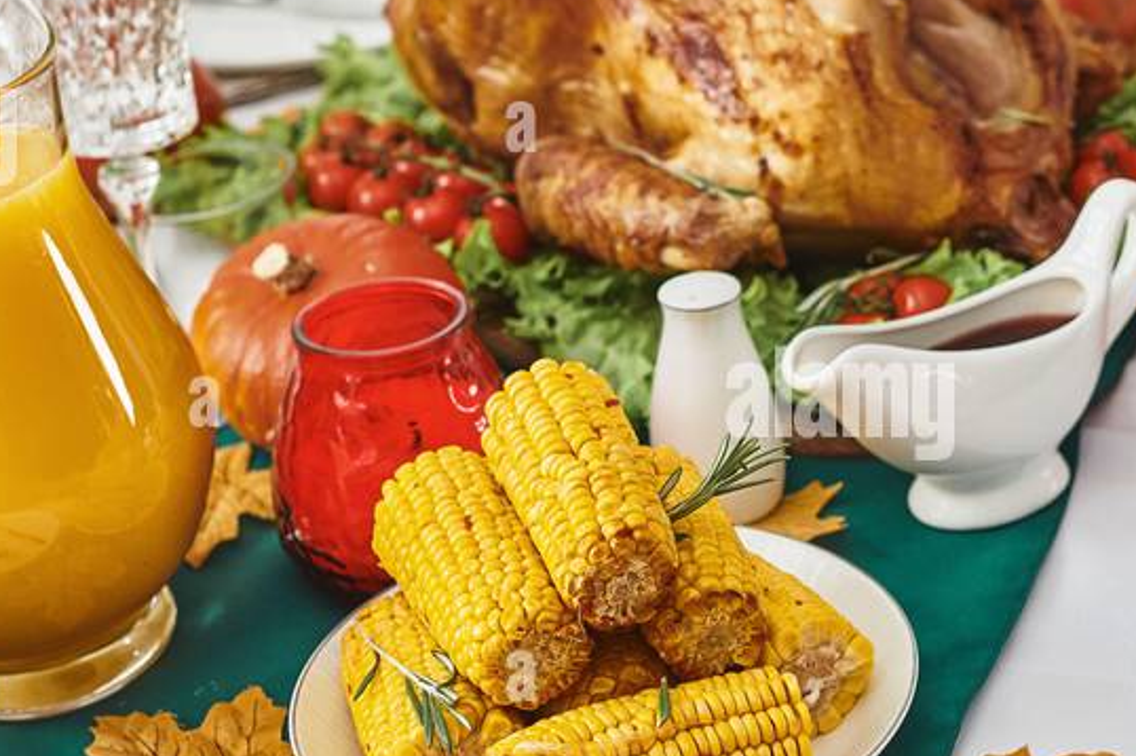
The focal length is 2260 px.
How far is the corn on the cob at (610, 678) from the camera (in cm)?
91.4
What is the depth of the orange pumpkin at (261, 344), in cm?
122.0
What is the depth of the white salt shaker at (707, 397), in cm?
110.1
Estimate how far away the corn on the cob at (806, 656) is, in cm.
94.7
